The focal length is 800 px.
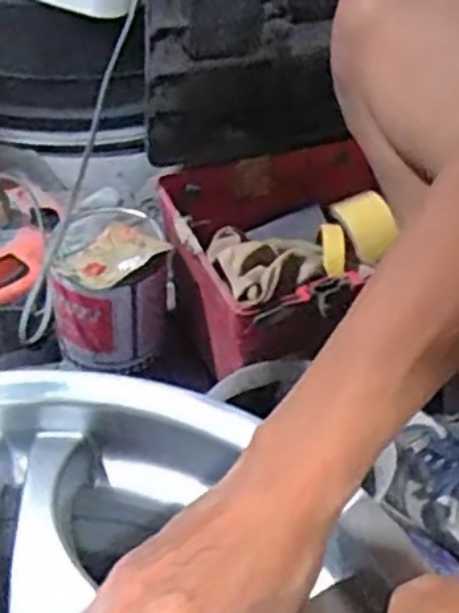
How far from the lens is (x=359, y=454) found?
0.362 metres

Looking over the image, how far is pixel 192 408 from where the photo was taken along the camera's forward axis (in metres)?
0.490

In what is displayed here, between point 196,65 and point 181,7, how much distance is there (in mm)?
58

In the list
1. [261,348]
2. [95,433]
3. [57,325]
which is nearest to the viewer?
[95,433]

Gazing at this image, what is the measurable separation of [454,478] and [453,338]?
0.911ft

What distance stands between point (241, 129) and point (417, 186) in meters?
0.258

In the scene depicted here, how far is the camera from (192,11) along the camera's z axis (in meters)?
0.669

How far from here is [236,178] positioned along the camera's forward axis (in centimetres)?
76.9

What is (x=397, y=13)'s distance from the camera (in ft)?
1.676

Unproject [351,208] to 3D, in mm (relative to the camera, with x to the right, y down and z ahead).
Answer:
(125, -100, 811)

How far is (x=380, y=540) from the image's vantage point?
1.387 feet

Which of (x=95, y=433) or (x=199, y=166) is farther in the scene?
(x=199, y=166)

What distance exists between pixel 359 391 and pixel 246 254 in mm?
295

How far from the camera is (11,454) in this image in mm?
500

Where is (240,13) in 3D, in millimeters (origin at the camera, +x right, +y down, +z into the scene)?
(10, -255, 688)

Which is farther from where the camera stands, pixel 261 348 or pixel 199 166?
pixel 199 166

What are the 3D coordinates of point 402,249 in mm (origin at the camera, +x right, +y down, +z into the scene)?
(85, -28, 389)

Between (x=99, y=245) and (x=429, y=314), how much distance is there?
394 millimetres

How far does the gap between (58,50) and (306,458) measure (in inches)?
28.25

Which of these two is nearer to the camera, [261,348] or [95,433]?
[95,433]

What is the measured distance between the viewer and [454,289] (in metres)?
0.371

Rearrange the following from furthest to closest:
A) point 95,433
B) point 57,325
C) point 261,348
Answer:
point 57,325 → point 261,348 → point 95,433

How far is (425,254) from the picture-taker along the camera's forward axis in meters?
0.381
